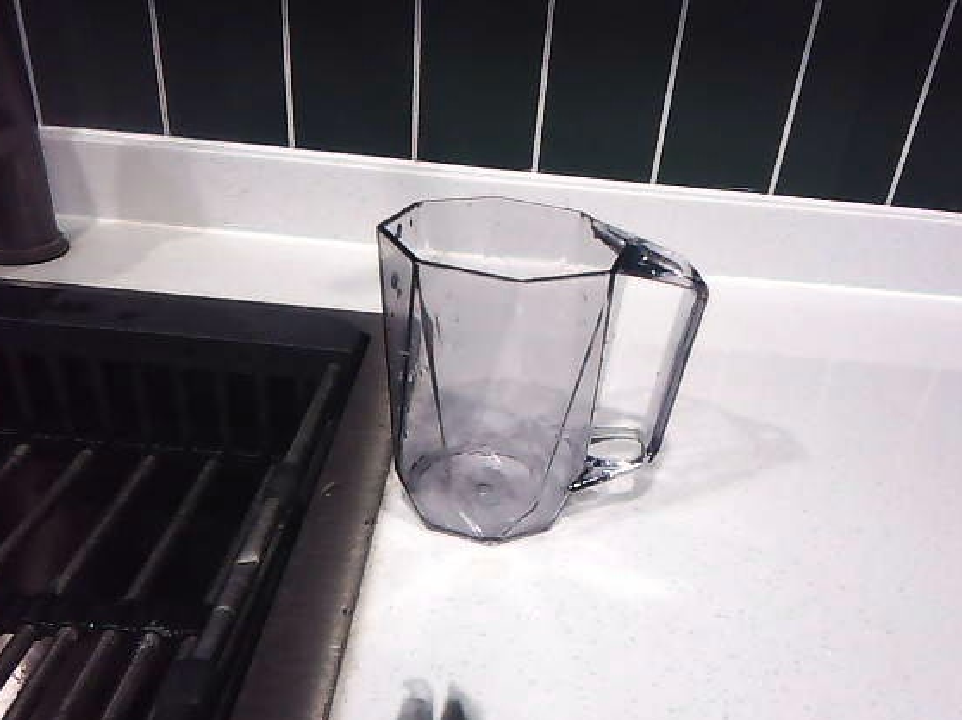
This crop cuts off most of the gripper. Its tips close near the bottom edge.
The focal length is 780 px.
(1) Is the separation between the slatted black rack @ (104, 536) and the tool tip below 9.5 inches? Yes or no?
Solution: No.
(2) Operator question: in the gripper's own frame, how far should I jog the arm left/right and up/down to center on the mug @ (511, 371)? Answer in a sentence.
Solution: The in-plane displacement from the gripper axis to the mug @ (511, 371) amounts to 0.6 centimeters right and 3.0 centimeters down.
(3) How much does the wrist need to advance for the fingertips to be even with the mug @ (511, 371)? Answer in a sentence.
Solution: Ignoring sideways offset, the mug @ (511, 371) is ahead of the fingertips along the tool axis by 14.4 centimeters.
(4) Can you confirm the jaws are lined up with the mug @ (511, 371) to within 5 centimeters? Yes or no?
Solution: Yes.
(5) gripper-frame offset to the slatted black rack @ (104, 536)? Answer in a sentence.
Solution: In the end effector's own frame, reaching the slatted black rack @ (104, 536) takes a move of 18.0 centimeters left, 15.4 centimeters down and 20.9 centimeters forward.
